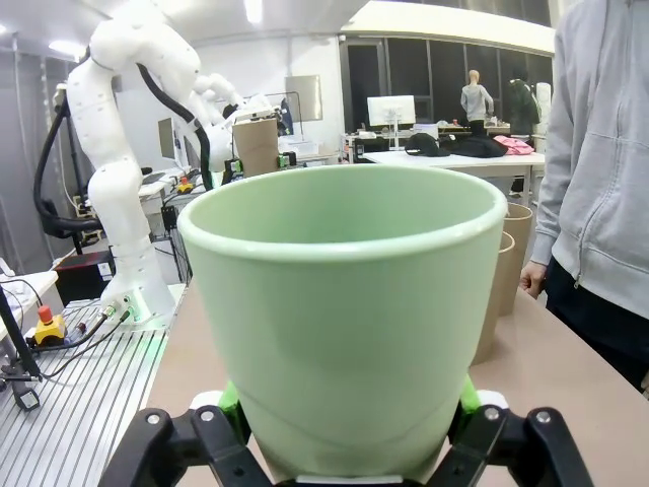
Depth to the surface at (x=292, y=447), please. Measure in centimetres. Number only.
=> 8.1
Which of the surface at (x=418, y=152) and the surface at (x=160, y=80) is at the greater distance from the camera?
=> surface at (x=418, y=152)
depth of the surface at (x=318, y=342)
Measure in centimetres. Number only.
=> 6.1
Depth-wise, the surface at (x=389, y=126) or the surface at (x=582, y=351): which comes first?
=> surface at (x=582, y=351)
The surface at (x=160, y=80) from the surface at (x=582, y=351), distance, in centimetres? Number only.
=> 94.4
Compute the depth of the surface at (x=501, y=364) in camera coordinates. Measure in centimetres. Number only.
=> 42.2
